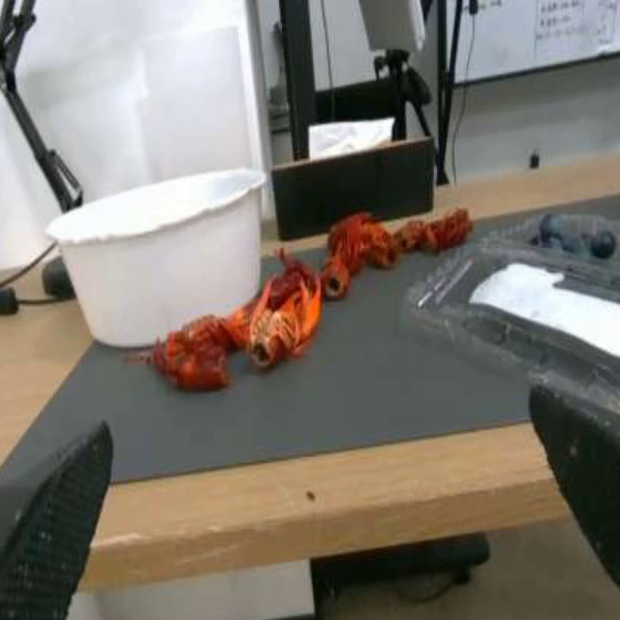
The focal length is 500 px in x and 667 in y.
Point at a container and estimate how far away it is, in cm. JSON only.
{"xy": [163, 254], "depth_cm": 43.6}
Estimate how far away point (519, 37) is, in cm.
244.6
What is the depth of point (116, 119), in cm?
81.2
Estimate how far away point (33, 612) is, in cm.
8.5
